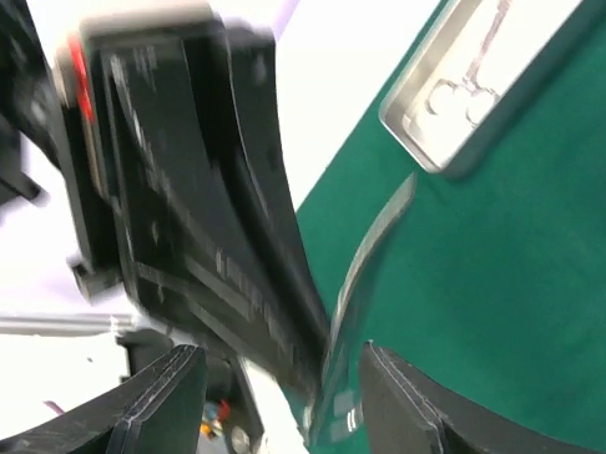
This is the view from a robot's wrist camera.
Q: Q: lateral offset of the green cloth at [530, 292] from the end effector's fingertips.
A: That's 16.4 centimetres right.
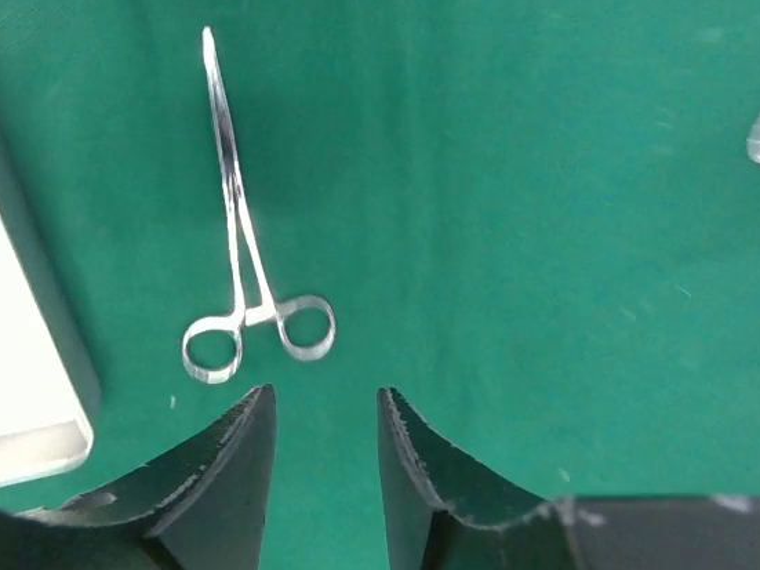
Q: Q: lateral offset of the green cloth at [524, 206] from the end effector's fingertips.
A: That's 7.9 centimetres right.
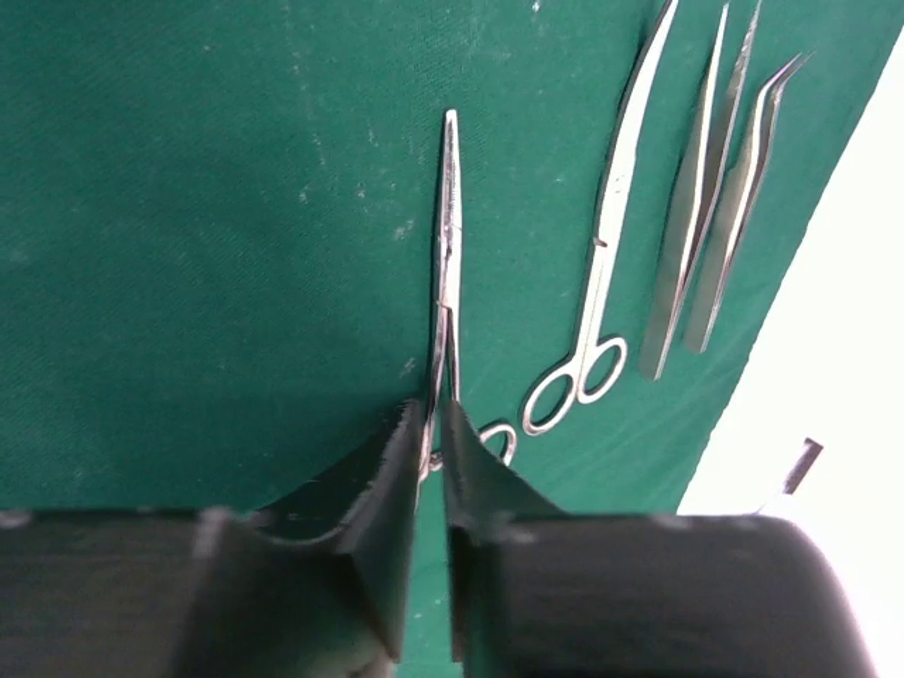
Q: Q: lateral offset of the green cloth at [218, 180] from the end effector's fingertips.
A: That's 3.2 centimetres left.
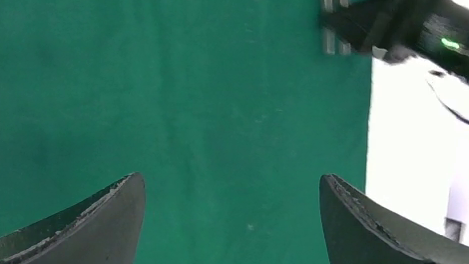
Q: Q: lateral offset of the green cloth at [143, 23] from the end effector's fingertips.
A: That's 8.3 centimetres left.
